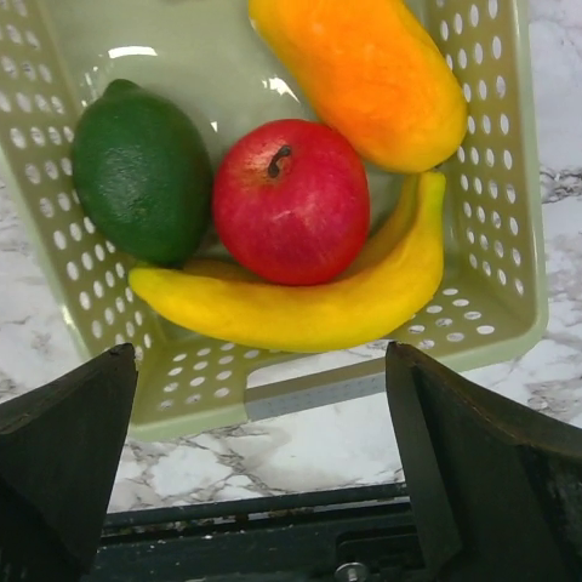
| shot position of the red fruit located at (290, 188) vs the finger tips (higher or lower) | higher |
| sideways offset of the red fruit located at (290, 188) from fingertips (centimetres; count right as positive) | 1.0 |
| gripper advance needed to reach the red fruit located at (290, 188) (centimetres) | 8.2 |
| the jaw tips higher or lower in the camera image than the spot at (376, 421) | higher |
